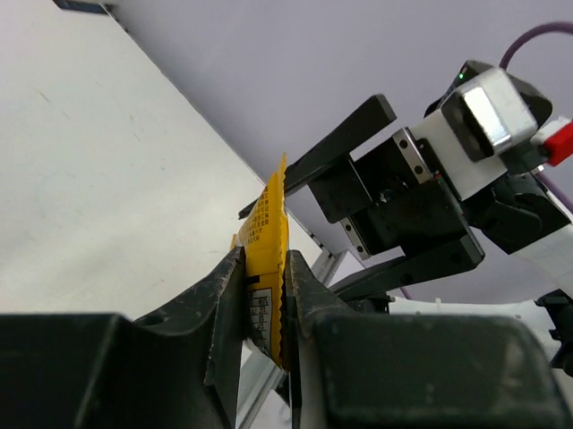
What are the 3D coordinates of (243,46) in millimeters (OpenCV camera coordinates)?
(-73, -341, 696)

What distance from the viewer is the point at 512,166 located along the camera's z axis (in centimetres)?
19.1

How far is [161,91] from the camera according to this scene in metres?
0.690

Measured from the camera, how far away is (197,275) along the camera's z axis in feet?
1.631

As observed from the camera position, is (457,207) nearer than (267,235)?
No

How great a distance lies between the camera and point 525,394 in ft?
0.096

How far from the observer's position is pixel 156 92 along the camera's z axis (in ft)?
2.221

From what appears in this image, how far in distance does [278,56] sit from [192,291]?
66.7cm

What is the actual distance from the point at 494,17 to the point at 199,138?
523 millimetres

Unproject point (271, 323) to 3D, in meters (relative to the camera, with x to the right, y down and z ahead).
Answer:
(-0.003, 0.034, 0.112)

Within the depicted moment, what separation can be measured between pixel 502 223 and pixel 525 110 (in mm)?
148

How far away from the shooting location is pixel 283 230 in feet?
0.398

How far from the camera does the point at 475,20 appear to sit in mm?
528

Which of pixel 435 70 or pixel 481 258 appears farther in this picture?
pixel 435 70

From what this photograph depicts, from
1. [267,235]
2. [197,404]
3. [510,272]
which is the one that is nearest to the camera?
[197,404]

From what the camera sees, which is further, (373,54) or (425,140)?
(373,54)

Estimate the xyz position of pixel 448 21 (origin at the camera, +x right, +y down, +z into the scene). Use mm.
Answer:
(264, -309, 544)

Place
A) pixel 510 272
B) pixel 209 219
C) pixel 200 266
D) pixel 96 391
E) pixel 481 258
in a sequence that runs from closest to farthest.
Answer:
pixel 96 391, pixel 481 258, pixel 200 266, pixel 209 219, pixel 510 272

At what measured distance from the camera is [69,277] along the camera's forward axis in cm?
38.5

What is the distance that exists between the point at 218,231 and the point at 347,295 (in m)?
0.366

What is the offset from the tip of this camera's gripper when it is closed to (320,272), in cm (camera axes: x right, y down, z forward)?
(8.6, 9.2, 55.7)

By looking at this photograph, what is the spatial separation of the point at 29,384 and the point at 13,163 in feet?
1.616

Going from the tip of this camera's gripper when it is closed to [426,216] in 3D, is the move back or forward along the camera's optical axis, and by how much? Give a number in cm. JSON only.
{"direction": "forward", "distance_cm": 8.6}

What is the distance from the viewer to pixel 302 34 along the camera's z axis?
645mm

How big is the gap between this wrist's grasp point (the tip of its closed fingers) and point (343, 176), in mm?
137

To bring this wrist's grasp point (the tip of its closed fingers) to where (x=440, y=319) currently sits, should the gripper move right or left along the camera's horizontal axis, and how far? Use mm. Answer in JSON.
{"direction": "right", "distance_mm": 21}

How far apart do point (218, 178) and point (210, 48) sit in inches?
11.38
